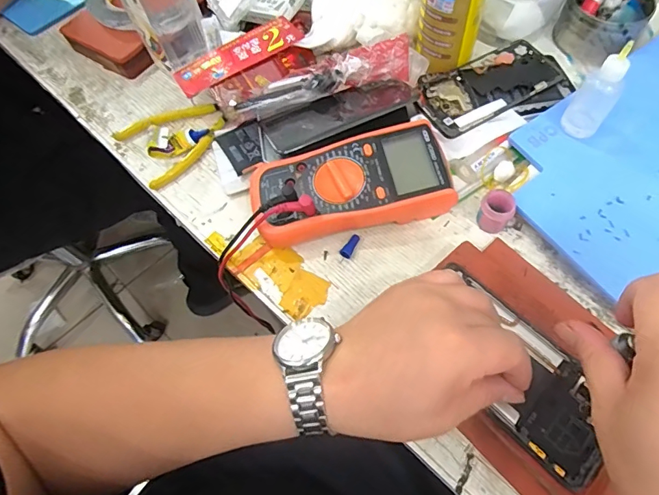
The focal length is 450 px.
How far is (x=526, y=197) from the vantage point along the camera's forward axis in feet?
1.284

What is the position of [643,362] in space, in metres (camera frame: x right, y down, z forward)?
(0.148, 0.054, 0.202)

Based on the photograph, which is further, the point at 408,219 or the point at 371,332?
the point at 408,219

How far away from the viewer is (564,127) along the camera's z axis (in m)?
0.418

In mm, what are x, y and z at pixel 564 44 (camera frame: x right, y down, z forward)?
(283, -244, 495)

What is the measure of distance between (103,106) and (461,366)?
489 millimetres

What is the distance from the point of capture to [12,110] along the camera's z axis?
562mm

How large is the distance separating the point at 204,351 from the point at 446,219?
0.241 meters

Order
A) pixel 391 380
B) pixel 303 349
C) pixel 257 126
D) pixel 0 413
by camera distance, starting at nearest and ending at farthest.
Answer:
pixel 391 380, pixel 303 349, pixel 0 413, pixel 257 126

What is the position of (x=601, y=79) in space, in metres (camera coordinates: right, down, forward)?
(0.240, -0.148, 0.362)

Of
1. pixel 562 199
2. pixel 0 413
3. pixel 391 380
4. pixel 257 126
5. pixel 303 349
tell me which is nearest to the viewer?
pixel 391 380

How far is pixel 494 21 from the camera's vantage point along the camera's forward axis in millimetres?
482

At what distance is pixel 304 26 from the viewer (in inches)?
20.98

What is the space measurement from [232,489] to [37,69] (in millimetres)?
519

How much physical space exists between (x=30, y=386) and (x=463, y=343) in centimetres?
27.8

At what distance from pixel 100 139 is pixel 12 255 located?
374 millimetres

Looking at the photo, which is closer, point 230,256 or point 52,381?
point 52,381

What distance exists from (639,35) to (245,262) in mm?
500

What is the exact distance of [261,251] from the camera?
1.402 ft

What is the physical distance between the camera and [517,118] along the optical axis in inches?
17.55

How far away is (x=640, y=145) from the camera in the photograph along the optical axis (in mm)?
404

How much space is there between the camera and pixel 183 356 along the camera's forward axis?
1.027ft

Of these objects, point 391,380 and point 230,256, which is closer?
point 391,380
